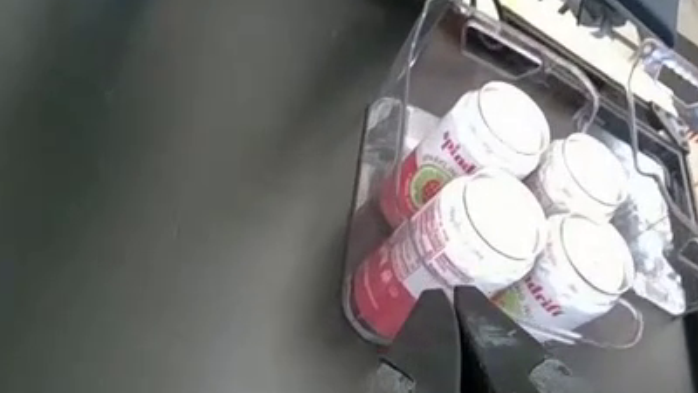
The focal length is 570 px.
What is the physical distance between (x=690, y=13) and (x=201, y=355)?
13.921 feet

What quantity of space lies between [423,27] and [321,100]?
0.099 metres

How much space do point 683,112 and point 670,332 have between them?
1.085ft

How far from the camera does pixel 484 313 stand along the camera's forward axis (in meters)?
0.090

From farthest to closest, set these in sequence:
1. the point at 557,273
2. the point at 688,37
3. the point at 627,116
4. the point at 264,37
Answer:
the point at 688,37 > the point at 627,116 > the point at 264,37 > the point at 557,273

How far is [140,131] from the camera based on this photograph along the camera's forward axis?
376 mm

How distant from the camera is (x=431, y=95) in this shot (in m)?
0.496

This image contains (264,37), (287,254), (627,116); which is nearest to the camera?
(287,254)

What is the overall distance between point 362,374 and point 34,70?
0.280 m

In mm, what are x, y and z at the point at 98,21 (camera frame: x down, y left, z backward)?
(-121, 173, -408)

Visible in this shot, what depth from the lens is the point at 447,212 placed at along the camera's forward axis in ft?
0.969

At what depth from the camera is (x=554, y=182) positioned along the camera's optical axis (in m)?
0.353

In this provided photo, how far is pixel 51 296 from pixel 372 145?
0.255m

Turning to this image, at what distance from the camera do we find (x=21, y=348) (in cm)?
28.1

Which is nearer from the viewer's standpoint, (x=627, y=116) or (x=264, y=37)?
(x=264, y=37)

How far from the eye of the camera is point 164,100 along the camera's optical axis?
1.306 feet

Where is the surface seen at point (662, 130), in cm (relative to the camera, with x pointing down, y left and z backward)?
(-8.4, -39.7, -69.3)

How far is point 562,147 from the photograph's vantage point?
36.3 centimetres

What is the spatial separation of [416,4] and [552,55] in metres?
0.192

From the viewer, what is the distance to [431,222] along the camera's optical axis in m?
0.303

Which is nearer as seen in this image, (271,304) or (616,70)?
(271,304)

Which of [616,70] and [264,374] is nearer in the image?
[264,374]

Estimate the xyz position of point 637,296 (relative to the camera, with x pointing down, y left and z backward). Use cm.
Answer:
(9.7, -28.1, -52.8)
